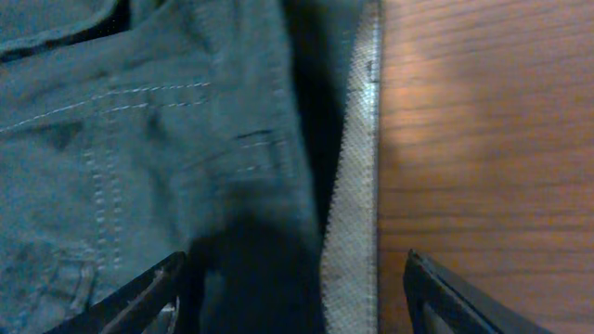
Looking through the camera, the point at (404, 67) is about 123 millimetres away.
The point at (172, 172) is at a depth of 124 millimetres.
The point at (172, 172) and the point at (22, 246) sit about 68 millimetres from each other.
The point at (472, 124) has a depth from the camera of 110 millimetres.
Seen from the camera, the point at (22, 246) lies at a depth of 122 millimetres.
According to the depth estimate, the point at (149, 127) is 128 millimetres from the camera.
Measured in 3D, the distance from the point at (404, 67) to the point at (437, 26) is 22 millimetres.
